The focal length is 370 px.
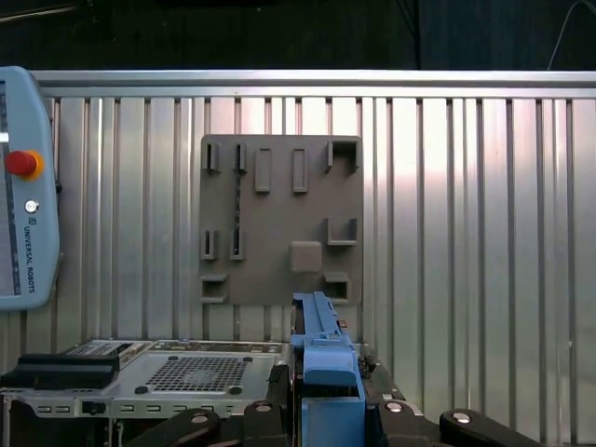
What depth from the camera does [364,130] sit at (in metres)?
0.479

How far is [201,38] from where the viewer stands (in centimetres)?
128.8

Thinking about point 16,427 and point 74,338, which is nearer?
point 16,427

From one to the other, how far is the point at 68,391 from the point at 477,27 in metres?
1.540

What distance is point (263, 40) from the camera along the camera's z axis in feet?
4.207

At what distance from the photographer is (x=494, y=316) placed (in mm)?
475

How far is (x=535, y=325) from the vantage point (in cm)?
47.5

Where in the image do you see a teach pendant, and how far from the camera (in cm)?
(23, 186), 43.6 cm

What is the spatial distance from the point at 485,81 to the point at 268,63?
952 mm

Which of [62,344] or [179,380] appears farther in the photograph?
[62,344]

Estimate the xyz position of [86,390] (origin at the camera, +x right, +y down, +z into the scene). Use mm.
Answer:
(-182, 140, 313)

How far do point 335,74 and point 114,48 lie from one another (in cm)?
115.8

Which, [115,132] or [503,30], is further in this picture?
[503,30]

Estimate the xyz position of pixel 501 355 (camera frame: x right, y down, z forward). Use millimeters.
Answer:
(264, 166, 474)

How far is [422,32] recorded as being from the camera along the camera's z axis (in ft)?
4.225

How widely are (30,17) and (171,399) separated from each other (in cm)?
136.5

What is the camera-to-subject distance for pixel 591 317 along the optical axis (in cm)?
47.5

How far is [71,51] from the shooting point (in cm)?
129.1
